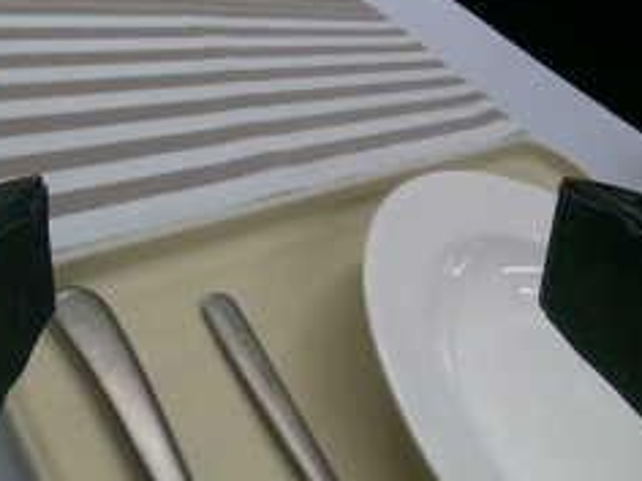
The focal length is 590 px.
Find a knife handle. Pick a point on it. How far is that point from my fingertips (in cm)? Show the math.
Where the fingertips would meet: at (289, 209), depth ≈ 11.2 cm
Knife handle: at (91, 330), depth ≈ 17.4 cm
Ahead = object depth - fingertip depth = 17.4 - 11.2 = 6.2 cm
Right of the fingertips ≈ -5.3 cm
Down from the fingertips ≈ 3.7 cm
Total distance = sqrt(ahead^2 + right^2 + down^2) = sqrt(6.2^2 + (-5.3)^2 + 3.7^2) = 9.0 cm
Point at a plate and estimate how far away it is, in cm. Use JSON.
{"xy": [542, 452], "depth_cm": 20.2}
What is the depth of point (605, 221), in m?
0.09
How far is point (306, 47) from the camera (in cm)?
40.4
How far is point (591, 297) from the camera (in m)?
0.09
